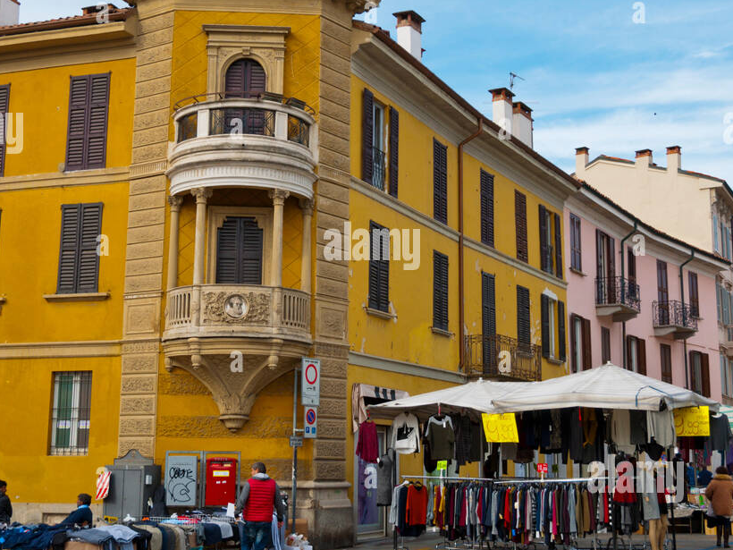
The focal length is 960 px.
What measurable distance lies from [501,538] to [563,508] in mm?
1263

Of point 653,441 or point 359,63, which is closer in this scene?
point 653,441

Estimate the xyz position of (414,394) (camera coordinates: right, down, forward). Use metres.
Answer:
(1.16, 2.91, 23.28)

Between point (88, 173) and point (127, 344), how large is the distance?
3.97 meters

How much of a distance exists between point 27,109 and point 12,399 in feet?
21.3

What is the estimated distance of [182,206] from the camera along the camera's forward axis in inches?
776

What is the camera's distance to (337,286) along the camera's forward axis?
20.3m

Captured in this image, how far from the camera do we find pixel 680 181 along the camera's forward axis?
147 ft

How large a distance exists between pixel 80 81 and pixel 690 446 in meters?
14.9

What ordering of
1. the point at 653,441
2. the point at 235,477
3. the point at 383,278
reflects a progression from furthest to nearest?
the point at 383,278
the point at 235,477
the point at 653,441

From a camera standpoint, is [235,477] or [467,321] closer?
[235,477]

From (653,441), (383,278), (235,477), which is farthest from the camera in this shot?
(383,278)

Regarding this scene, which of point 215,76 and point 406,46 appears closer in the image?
point 215,76

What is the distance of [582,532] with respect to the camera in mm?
15245

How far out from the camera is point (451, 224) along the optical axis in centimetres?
2573

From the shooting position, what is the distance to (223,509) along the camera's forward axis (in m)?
17.9

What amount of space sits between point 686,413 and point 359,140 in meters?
9.23

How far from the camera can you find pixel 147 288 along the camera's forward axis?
1959 centimetres

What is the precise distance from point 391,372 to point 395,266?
2.50m

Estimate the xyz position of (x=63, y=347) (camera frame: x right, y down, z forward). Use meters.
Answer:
(-6.32, 1.51, 20.09)

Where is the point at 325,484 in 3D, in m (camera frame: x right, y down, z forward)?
(-0.81, 4.16, 19.06)

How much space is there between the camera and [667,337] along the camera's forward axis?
39.6 meters

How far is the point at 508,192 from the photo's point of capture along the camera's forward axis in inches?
1147
